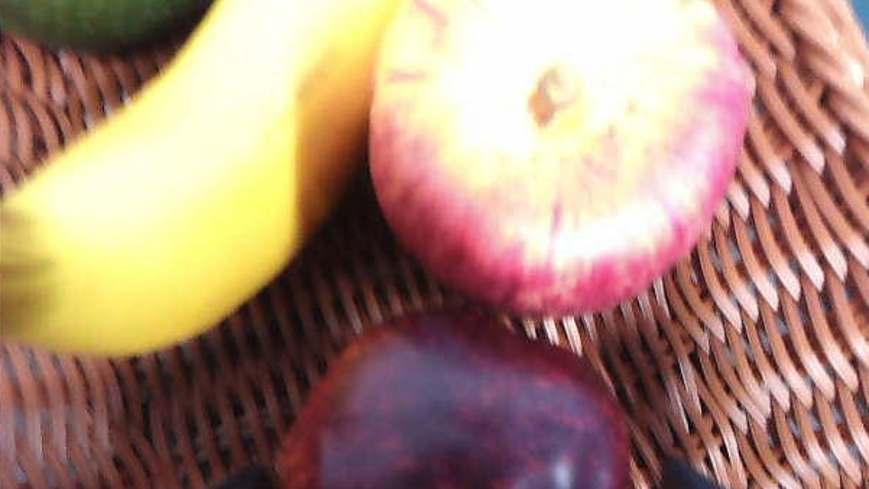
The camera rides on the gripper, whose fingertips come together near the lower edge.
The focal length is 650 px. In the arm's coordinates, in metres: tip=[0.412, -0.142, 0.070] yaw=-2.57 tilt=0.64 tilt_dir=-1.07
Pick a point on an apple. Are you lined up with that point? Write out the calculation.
Apple: at (453, 460)
Spot straight below the gripper: (471, 478)
Offset right in the picture ≈ -0.004 m
Offset up in the picture ≈ 0.000 m
Picture right, in the arm's axes = (cos(yaw), sin(yaw)) = (cos(-2.57), sin(-2.57)) = (-0.841, -0.541)
Picture up, in the arm's axes = (-sin(yaw), cos(yaw)) = (0.541, -0.841)
Move = offset right · picture right + offset up · picture up = -0.004 · (-0.841, -0.541) + 0.000 · (0.541, -0.841) = (0.003, 0.002) m
Target = tip + move = (0.412, -0.142) + (0.003, 0.002) = (0.415, -0.140) m
Length of the move = √(0.003² + 0.002²) = 0.004 m
Lined up (within 0.02 m)? 0.004 < 0.02, so yes
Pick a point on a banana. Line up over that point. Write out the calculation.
Banana: at (174, 210)
Spot straight below the gripper: (471, 478)
Offset right in the picture ≈ -0.049 m
Offset up in the picture ≈ 0.041 m
Picture right, in the arm's axes = (cos(yaw), sin(yaw)) = (cos(-2.57), sin(-2.57)) = (-0.841, -0.541)
Picture up, in the arm's axes = (-sin(yaw), cos(yaw)) = (0.541, -0.841)
Move = offset right · picture right + offset up · picture up = -0.049 · (-0.841, -0.541) + 0.041 · (0.541, -0.841) = (0.063, -0.008) m
Target = tip + move = (0.412, -0.142) + (0.063, -0.008) = (0.475, -0.150) m
Length of the move = √(0.063² + (-0.008)²) = 0.064 m
Lined up to begin with (within 0.02 m)? 0.064 ≥ 0.02, so no
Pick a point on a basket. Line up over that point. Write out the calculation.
Basket: at (762, 363)
Spot straight below the gripper: (471, 478)
Offset right in the picture ≈ 0.068 m
Offset up in the picture ≈ 0.026 m
Picture right, in the arm's axes = (cos(yaw), sin(yaw)) = (cos(-2.57), sin(-2.57)) = (-0.841, -0.541)
Picture up, in the arm's axes = (-sin(yaw), cos(yaw)) = (0.541, -0.841)
Move = offset right · picture right + offset up · picture up = 0.068 · (-0.841, -0.541) + 0.026 · (0.541, -0.841) = (-0.043, -0.059) m
Target = tip + move = (0.412, -0.142) + (-0.043, -0.059) = (0.369, -0.201) m
Length of the move = √((-0.043)² + (-0.059)²) = 0.073 m
Lined up to begin with (within 0.02 m)? 0.073 ≥ 0.02, so no
